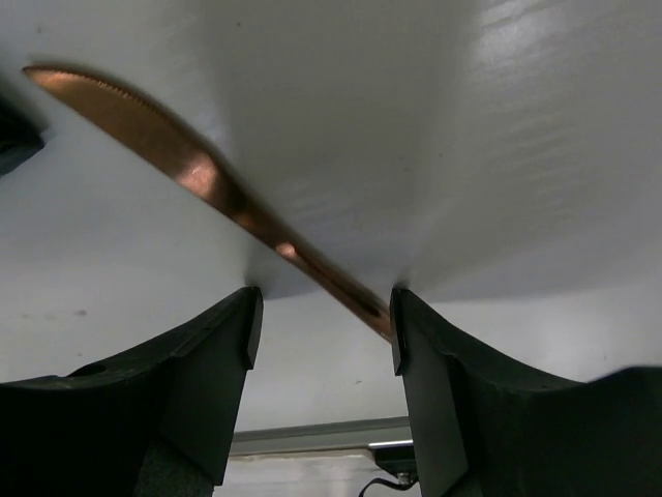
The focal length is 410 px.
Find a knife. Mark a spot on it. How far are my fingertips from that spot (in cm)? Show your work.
Where the fingertips would meet: at (324, 297), depth ≈ 14.9 cm
Knife: at (118, 109), depth ≈ 9.2 cm
Forward = object depth - fingertip depth = 9.2 - 14.9 = -5.7 cm
Right of the fingertips ≈ -4.5 cm
Down from the fingertips ≈ -5.0 cm
Total distance = √(forward² + right² + down²) = √((-5.7)² + (-4.5)² + (-5.0)²) = 8.8 cm
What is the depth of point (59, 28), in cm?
8.0
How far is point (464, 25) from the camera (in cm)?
7.6
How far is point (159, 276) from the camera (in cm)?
14.5
